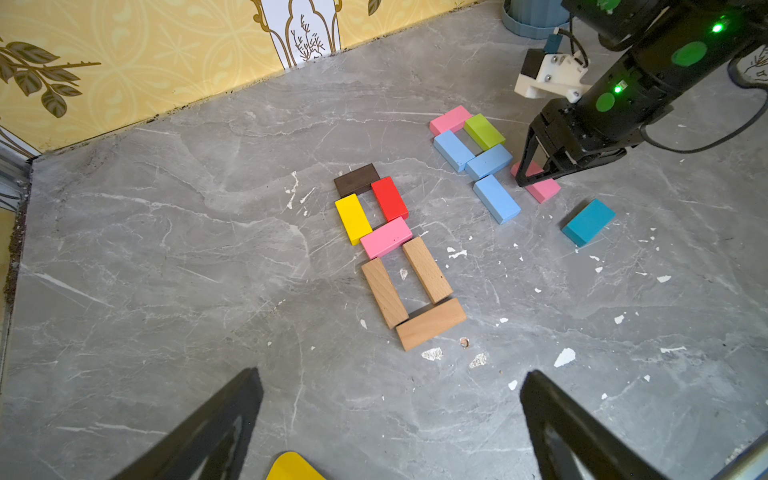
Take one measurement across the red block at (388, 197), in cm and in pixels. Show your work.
Physical size ≈ 5.6 cm
Edges: (381, 179), (397, 217)
Apparent size = √((397 - 381)² + (217 - 179)²) = 41 px
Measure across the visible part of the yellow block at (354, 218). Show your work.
Physical size ≈ 5.7 cm
Edges: (345, 196), (361, 236)
Apparent size = √((361 - 345)² + (236 - 196)²) = 43 px
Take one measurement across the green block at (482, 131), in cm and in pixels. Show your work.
Physical size ≈ 5.6 cm
Edges: (469, 118), (495, 145)
Apparent size = √((495 - 469)² + (145 - 118)²) = 37 px
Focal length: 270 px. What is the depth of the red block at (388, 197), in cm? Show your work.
Depth = focal length × physical size / apparent size = 270 × 5.6 / 41 = 36.9 cm
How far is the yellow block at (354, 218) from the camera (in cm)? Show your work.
Depth = focal length × physical size / apparent size = 270 × 5.7 / 43 = 35.8 cm
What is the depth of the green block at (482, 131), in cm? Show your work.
Depth = focal length × physical size / apparent size = 270 × 5.6 / 37 = 40.9 cm
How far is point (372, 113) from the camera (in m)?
0.442
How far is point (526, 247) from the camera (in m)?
0.331
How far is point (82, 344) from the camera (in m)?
0.307
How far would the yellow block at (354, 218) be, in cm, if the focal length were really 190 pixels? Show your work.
Depth = focal length × physical size / apparent size = 190 × 5.7 / 43 = 25.2 cm
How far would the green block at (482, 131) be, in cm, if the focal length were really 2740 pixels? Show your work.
Depth = focal length × physical size / apparent size = 2740 × 5.6 / 37 = 414.7 cm
